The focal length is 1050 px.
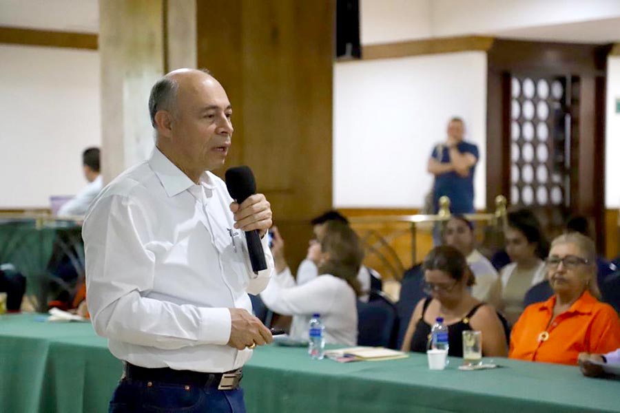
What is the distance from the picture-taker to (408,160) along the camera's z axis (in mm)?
13242

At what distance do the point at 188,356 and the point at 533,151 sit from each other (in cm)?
1158

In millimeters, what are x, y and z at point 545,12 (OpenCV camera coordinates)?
(2642, -2172, 11719)

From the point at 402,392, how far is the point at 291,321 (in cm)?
246

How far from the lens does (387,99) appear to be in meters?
13.5

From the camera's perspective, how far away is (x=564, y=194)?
13.8 meters

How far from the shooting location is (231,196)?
250cm

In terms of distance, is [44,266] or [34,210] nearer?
[44,266]

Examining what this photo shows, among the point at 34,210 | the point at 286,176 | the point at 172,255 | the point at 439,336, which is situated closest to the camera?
the point at 172,255

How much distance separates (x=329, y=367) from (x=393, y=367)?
0.75 ft

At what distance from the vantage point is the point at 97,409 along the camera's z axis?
4152mm

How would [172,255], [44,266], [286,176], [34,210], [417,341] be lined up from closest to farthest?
[172,255] → [417,341] → [286,176] → [44,266] → [34,210]

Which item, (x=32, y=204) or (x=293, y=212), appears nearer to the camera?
(x=293, y=212)

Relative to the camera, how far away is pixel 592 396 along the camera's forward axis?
3.17 metres

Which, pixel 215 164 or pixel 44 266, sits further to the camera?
pixel 44 266

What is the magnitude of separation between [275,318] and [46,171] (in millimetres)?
7642

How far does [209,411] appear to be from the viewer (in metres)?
2.39

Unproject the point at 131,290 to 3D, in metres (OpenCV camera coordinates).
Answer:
(-0.39, 0.18, 2.26)

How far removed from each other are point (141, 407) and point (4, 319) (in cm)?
320

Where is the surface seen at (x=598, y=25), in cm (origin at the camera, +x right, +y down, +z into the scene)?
(332, -208, 1202)

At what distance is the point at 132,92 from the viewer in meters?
6.40

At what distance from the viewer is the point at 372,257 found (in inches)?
498

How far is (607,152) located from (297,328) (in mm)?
9587
